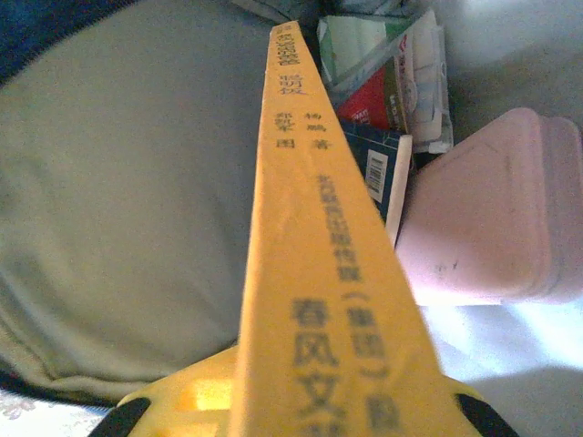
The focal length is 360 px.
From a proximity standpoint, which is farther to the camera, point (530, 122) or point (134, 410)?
point (530, 122)

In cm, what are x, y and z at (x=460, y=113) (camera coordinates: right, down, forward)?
(11.8, -7.5, 25.2)

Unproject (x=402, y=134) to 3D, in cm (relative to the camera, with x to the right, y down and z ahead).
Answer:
(7.6, -5.9, 24.9)

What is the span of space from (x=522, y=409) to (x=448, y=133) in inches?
7.61

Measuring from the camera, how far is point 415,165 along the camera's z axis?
258mm

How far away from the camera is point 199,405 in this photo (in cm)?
7.2

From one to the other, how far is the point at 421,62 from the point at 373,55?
0.087 m

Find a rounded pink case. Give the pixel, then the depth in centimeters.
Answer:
(492, 219), 17.2 centimeters

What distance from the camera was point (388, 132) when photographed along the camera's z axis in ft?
0.841

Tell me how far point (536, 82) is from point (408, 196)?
0.325 ft

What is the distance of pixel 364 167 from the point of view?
289mm

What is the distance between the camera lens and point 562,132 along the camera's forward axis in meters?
0.159

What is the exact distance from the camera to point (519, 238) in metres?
0.156

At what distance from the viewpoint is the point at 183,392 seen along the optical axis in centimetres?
6.6

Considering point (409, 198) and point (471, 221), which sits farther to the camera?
point (409, 198)

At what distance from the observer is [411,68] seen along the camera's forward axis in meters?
0.242

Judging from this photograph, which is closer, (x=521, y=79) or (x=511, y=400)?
(x=521, y=79)

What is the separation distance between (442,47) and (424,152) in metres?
0.065
